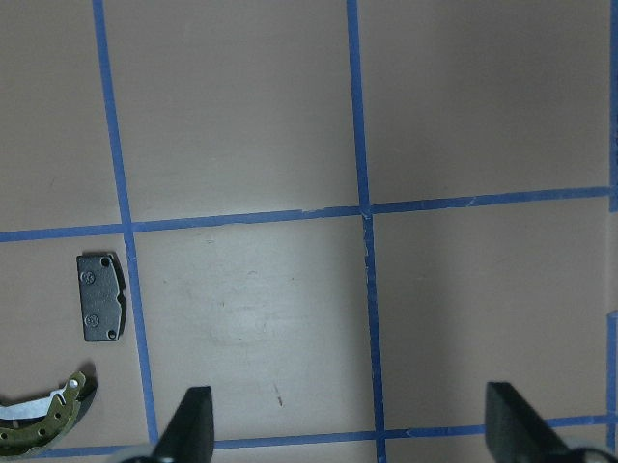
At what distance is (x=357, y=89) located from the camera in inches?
16.94

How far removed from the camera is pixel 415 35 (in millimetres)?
423

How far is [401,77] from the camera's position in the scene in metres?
0.428

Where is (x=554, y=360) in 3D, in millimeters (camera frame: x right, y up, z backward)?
(250, -131, -459)

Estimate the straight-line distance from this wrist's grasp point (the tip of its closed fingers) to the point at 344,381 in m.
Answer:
0.323

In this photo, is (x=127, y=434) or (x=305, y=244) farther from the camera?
(x=127, y=434)

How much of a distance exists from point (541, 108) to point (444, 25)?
12.2cm

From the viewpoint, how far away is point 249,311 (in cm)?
46.0

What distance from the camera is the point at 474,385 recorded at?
465mm

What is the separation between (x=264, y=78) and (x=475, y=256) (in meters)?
0.272

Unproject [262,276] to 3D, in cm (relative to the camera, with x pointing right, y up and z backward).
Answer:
(-5.0, -4.4, -45.6)

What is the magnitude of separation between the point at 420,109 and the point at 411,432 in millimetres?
333

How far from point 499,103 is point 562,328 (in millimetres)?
235

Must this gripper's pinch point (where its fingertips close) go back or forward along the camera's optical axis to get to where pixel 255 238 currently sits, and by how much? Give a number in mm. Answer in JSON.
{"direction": "forward", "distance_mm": 291}

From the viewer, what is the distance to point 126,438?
0.482 meters

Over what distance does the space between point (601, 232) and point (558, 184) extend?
0.214 feet

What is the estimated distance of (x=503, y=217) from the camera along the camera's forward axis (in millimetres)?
442

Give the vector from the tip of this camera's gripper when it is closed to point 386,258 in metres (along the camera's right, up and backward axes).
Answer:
(0.063, 0.032, -0.290)

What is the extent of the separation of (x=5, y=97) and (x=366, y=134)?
1.171 ft

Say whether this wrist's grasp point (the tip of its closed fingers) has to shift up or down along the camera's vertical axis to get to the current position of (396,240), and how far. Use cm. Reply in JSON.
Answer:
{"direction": "up", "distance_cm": 5.0}

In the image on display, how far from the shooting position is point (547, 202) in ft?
1.441

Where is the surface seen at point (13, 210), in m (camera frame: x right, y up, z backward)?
(-0.303, 0.023, -0.453)

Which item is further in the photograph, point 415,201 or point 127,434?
point 127,434

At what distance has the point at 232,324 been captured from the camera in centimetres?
46.3
